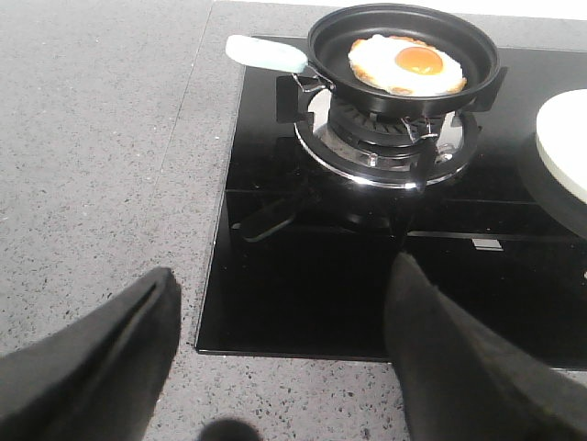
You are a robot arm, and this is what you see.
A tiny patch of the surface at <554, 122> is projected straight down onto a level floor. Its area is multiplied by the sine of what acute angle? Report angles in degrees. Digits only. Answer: 61
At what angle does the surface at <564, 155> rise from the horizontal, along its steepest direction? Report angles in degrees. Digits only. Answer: 18
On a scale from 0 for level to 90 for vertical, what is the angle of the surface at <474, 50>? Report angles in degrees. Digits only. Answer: 58
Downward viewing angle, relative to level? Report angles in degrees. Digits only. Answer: 50
